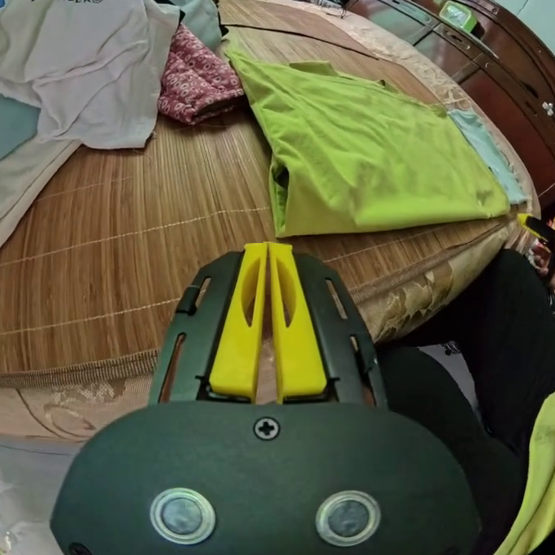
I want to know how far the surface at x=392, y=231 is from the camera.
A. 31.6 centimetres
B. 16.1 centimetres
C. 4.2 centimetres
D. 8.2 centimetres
A. 31.6 centimetres
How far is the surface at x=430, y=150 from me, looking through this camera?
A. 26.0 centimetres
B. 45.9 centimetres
B. 45.9 centimetres
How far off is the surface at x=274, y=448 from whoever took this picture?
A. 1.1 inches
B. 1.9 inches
B. 1.9 inches
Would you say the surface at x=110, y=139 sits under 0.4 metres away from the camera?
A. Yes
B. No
A. Yes
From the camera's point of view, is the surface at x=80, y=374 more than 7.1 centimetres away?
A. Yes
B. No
A. Yes
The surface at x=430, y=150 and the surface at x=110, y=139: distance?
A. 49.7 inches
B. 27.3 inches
B. 27.3 inches
